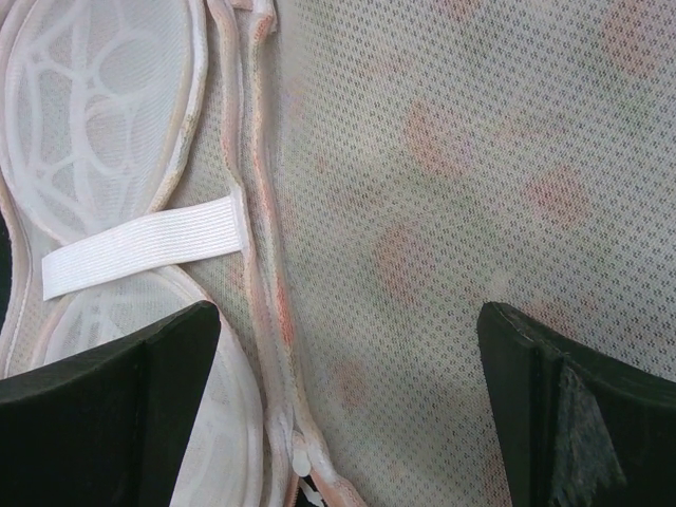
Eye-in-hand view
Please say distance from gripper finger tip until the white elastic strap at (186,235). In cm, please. 7.7 cm
